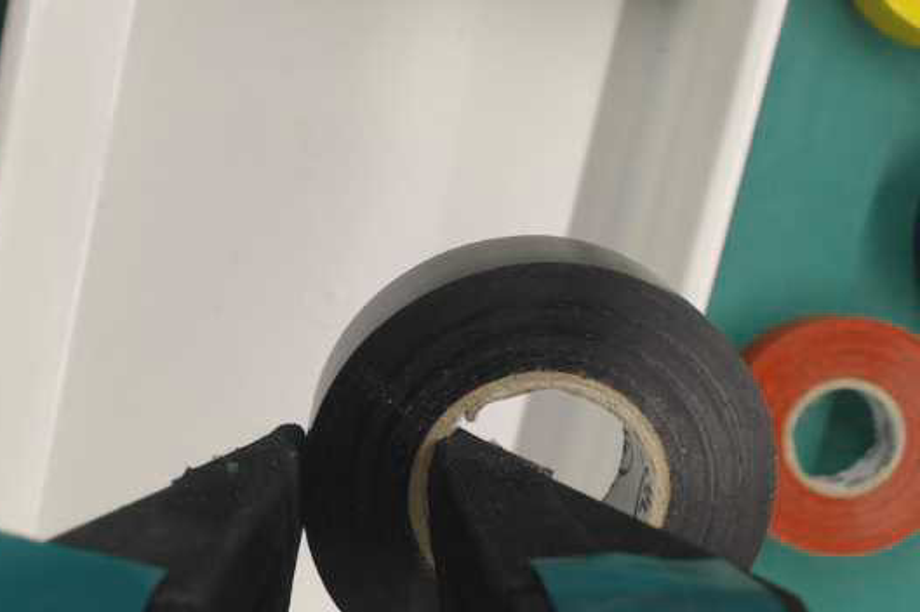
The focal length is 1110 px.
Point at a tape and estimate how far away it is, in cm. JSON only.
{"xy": [853, 512], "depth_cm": 34.7}
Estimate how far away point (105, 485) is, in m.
0.379
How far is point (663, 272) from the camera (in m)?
0.343
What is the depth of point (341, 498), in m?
0.150
